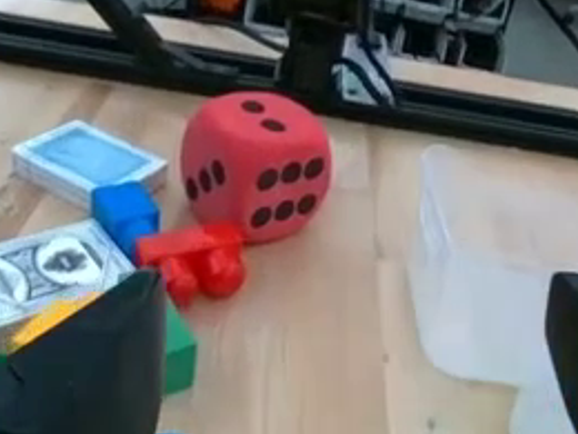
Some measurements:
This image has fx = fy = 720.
If a hook dragged the green brick at pixel x=181, y=343 horizontally until it lined up with the picture's centre, would it move right or left? -> right
With image rows numbered from the top starting at zero, is the row number of the die at pixel x=254, y=156 larger than that of the green brick at pixel x=181, y=343? -> no
If the robot must push one through a tight opening, which is the safer choice, the die at pixel x=254, y=156 or the blue brick at pixel x=125, y=210? -> the blue brick
If you were moving the blue brick at pixel x=125, y=210 instead, would you move it right or left, as the camera sees it, to put it dead centre? -> right
If the blue brick at pixel x=125, y=210 stays put and the die at pixel x=254, y=156 is nudged so they separate, which way is the die at pixel x=254, y=156 nudged, left or right, as the camera sees it? -> right
